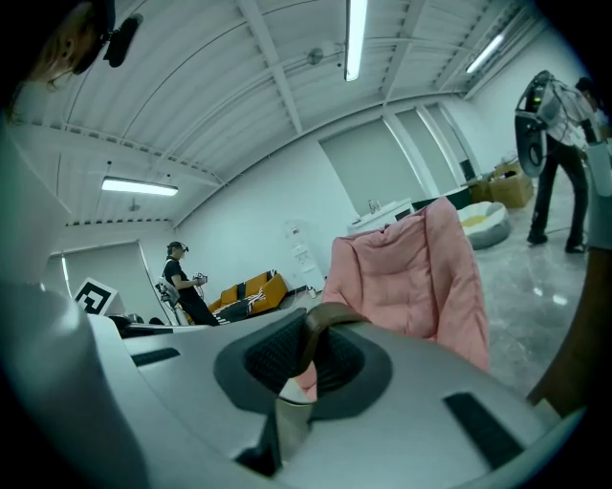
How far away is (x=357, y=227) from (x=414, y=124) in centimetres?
278.2

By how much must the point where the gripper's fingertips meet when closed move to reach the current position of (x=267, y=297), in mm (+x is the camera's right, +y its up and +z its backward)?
(-620, -840, -2054)

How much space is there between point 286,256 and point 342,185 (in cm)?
167.6

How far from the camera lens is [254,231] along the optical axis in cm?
276.0

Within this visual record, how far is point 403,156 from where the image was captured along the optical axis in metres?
2.309

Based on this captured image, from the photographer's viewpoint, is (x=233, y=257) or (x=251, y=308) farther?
(x=233, y=257)

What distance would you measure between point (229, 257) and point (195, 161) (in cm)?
197.7

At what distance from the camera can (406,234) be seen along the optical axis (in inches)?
21.40

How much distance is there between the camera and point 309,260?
2.325m

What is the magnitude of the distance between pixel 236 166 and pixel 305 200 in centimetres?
158.9

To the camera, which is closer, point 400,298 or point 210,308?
point 400,298

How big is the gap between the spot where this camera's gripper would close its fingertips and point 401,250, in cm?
61.7

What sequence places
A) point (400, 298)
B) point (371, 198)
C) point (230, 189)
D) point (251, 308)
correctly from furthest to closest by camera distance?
point (230, 189)
point (371, 198)
point (251, 308)
point (400, 298)

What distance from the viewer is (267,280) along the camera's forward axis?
2654 millimetres

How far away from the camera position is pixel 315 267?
2.317 meters

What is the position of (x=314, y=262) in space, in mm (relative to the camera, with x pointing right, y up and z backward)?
(119, -339, -2317)

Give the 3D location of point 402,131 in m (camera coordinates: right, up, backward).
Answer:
(1.913, 2.214, -2.160)

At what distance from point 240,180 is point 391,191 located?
117.91 inches

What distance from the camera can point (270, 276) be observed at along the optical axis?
273.1 centimetres

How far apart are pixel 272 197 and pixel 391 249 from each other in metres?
2.473

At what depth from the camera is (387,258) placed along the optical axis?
60.7 centimetres

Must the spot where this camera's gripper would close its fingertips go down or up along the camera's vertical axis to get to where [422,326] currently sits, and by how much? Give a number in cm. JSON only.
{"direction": "down", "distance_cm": 26.8}

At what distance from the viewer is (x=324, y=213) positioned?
2.543m

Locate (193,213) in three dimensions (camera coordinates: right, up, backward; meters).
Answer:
(-2.763, 0.682, -2.967)

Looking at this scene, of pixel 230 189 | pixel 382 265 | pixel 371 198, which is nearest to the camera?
pixel 382 265

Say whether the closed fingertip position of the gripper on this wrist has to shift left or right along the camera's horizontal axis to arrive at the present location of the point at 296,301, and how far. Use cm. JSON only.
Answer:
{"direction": "left", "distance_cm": 16.2}

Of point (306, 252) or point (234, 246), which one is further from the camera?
point (234, 246)
